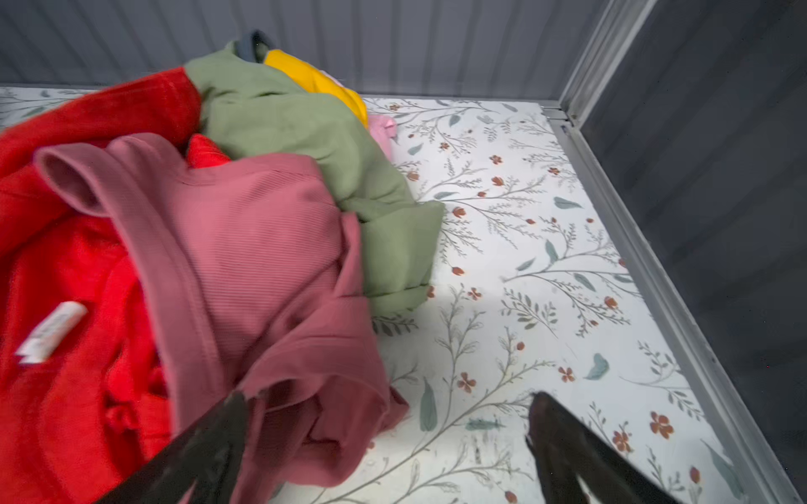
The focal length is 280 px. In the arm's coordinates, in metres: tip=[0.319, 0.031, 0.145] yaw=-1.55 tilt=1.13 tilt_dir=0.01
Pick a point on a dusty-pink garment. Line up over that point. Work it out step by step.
Dusty-pink garment: pixel (242, 242)
Spot straight below the gripper: (380, 447)
Error right in the image ≈ -0.082 m
Error up in the image ≈ 0.083 m
Image right, in the arm's axes = (cos(yaw), sin(yaw)) = (cos(-1.55), sin(-1.55)) = (0.021, -1.000)
Image up, in the arm's axes = (-sin(yaw), cos(yaw)) = (1.000, 0.021)
Move = error right × image right + error up × image up = -0.082 × (0.021, -1.000) + 0.083 × (1.000, 0.021) = (0.081, 0.084) m
Target = tip + move = (0.319, 0.031) + (0.081, 0.084) = (0.400, 0.115) m
Distance to move = √(0.081² + 0.084²) = 0.117 m
Lined up before moving (within 0.02 m)? 0.117 ≥ 0.02, so no
